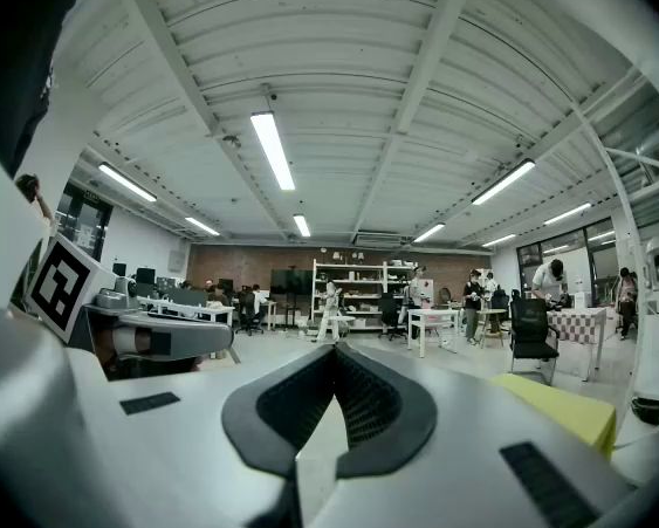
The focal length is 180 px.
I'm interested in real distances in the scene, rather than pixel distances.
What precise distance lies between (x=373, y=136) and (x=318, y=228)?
3.121 metres

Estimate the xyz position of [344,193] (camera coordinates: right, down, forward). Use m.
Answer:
(0.268, -1.259, 3.026)

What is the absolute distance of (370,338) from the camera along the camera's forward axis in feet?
12.859

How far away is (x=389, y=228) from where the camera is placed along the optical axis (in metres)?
4.522

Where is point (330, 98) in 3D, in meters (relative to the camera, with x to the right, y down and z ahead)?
(-0.003, -1.571, 1.311)

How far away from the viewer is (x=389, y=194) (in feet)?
9.785

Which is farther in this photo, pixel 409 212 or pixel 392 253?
pixel 392 253

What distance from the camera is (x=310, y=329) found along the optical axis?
3.895 meters

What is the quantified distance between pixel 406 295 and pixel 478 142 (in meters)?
2.996

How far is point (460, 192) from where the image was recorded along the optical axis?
2.586 meters

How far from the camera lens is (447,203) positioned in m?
2.984

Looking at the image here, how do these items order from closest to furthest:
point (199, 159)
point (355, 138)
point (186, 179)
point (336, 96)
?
point (336, 96), point (355, 138), point (199, 159), point (186, 179)

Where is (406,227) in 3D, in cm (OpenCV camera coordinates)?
(204.3, -95.6, 439.0)

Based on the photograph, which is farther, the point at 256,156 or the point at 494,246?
the point at 494,246

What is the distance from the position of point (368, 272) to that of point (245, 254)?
11.896ft

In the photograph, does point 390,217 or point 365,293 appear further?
point 365,293

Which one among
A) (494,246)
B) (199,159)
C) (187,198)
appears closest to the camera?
(199,159)

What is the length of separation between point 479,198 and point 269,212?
151.10 inches

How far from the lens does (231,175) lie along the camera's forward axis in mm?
2444

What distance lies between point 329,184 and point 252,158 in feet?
4.122

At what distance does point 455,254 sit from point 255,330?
19.862ft

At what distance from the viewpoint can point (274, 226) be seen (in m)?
4.508

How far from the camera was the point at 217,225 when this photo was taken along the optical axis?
4.343 metres
